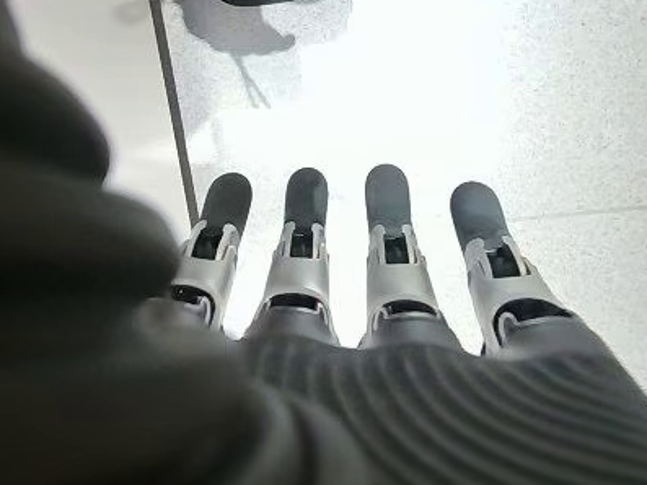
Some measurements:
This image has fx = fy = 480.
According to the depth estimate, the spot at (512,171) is 50.8 cm from the camera.
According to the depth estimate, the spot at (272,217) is 52.9 cm from the camera.
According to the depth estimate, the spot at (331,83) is 48.0 cm from the camera.
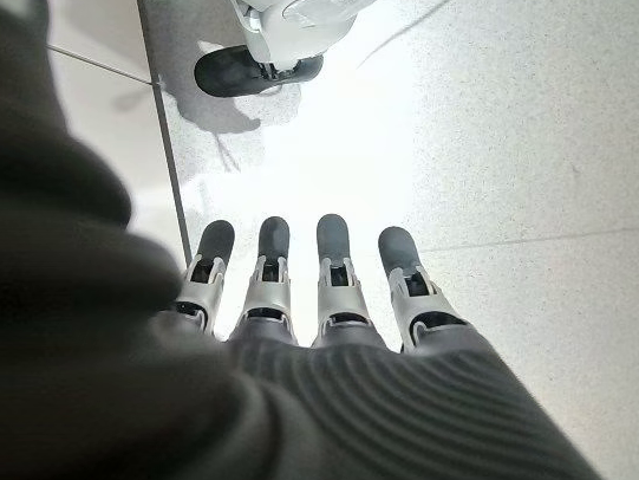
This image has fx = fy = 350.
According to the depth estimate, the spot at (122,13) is 32.9 cm from the camera.
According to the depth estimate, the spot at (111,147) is 28.9 cm from the camera.
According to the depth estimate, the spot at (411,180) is 51.7 cm from the camera.
